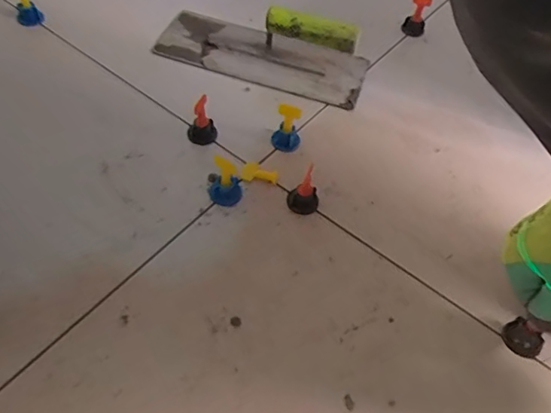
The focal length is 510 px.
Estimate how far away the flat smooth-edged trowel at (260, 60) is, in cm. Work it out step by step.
Opposite edges: (162, 31), (361, 88)
Physical span ≈ 26.7 cm
Span in pixels = sqrt((361 - 162)^2 + (88 - 31)^2) = 207 px
Depth = focal length * physical span / span in pixels = 510 * 26.7 / 207 = 65.8 cm
